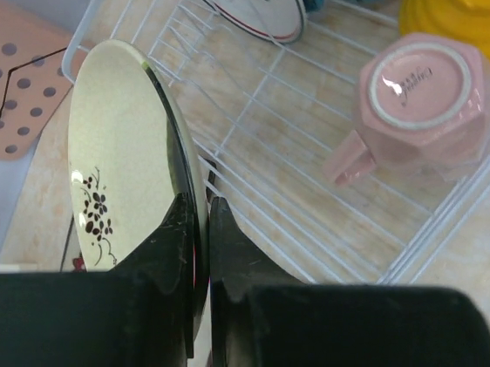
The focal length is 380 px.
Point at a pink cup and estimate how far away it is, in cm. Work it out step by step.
Pixel: (428, 112)
Edges: (400, 174), (453, 41)
Apparent span = sqrt((453 - 400)**2 + (174 - 41)**2) = 143 px
Physical span ~ 7.9 cm
Depth = focal length * physical span / apparent span = 380 * 7.9 / 143 = 21.0 cm
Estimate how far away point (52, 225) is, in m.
0.583
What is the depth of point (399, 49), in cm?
20.2
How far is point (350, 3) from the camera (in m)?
0.363
